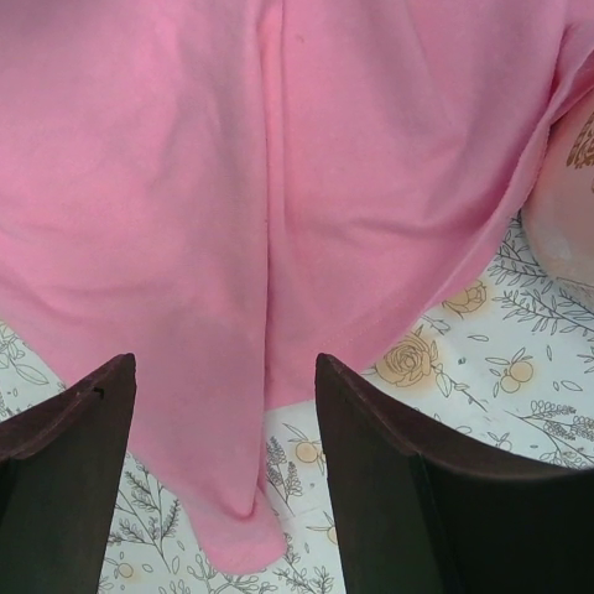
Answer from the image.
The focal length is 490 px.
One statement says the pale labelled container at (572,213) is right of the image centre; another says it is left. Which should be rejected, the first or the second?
the second
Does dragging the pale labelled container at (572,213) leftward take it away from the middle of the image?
no
